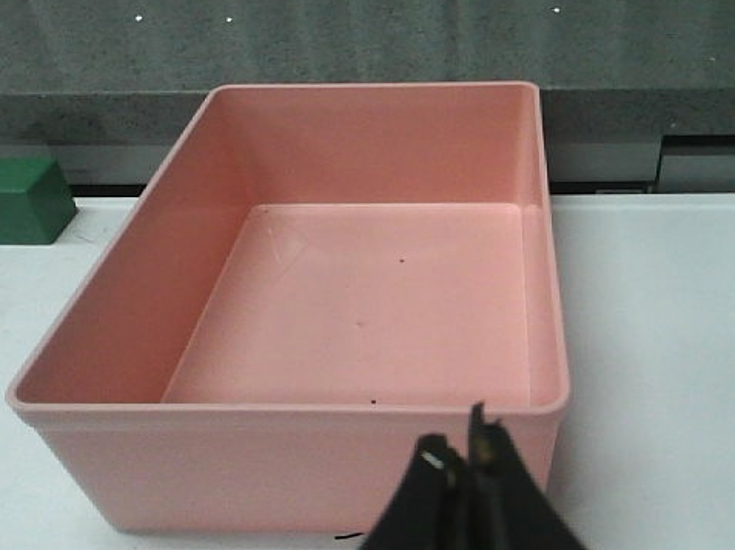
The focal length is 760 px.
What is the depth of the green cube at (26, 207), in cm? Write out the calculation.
True size ≈ 7.2 cm
Edges: (1, 159), (45, 242)
Size in pixels = √((45 - 1)² + (242 - 159)²) = 94 px
Depth = focal length · true size / size in pixels = 760 · 7.2 / 94 = 58.2 cm
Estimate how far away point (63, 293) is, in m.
0.538
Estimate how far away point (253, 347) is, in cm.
48.3
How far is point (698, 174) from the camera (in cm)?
61.2
